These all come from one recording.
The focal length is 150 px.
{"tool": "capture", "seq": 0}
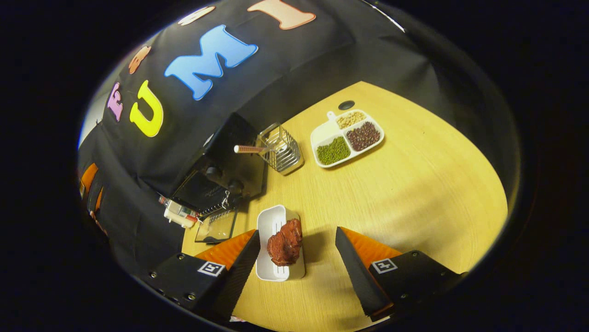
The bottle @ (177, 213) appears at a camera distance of 43 cm.
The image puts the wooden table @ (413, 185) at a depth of 16 cm.
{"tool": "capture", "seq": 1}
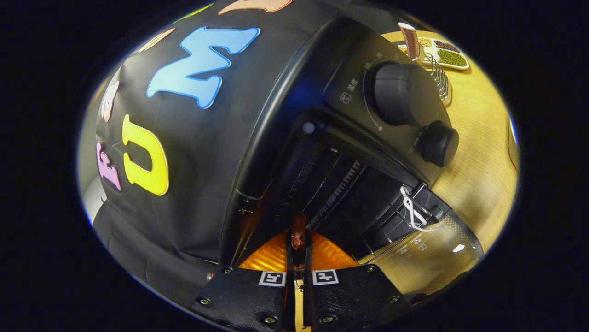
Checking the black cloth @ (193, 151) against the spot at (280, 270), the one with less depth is the spot at (280, 270).
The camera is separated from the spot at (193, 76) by 26 cm.
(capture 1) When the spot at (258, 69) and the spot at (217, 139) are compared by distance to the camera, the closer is the spot at (258, 69).
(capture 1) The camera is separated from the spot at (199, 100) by 30 cm.
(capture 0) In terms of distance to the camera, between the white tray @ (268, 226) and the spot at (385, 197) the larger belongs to the white tray @ (268, 226).
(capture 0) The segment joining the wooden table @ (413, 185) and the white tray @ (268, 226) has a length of 25 cm.
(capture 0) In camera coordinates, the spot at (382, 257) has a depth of 7 cm.
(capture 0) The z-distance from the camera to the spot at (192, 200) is 39 cm.
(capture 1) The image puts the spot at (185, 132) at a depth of 33 cm.
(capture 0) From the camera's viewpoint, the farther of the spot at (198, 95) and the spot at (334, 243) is the spot at (198, 95).
